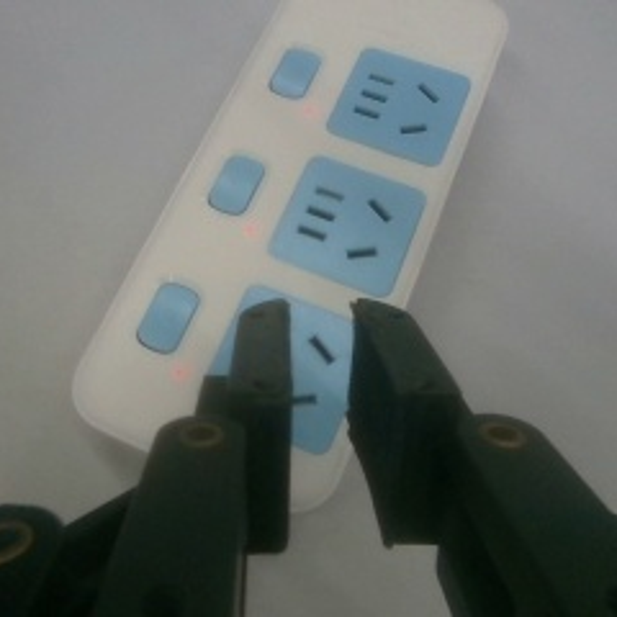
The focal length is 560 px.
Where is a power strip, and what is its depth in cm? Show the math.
Pixel: (302, 217)
Edge pixels: (185, 174), (419, 266)
Size in the image = sqrt((419 - 185)^2 + (266 - 174)^2) = 251 px
Physical size: about 7.0 cm
Distance = focal length * physical size / size in the image = 560 * 7.0 / 251 = 15.6 cm
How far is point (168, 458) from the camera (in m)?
0.066
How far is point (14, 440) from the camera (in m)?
0.163
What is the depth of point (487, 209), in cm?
18.5
